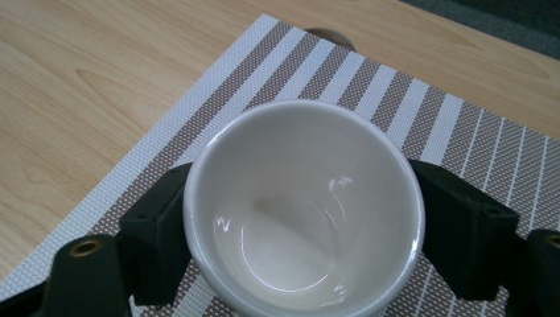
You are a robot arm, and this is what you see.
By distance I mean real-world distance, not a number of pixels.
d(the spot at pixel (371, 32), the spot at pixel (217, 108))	13 centimeters.
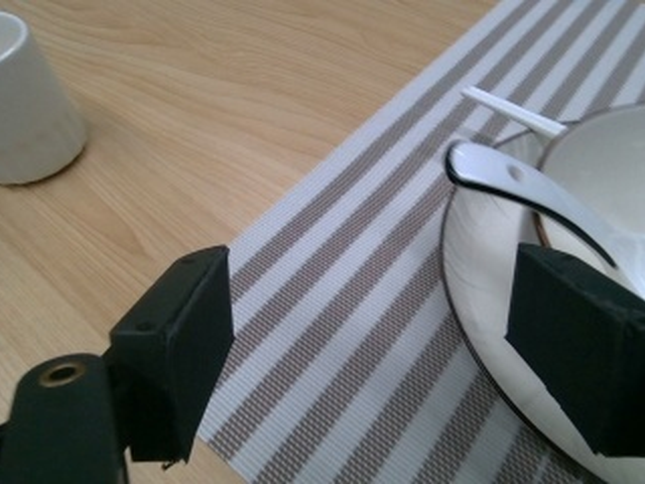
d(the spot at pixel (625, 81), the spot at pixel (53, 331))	37 centimeters.
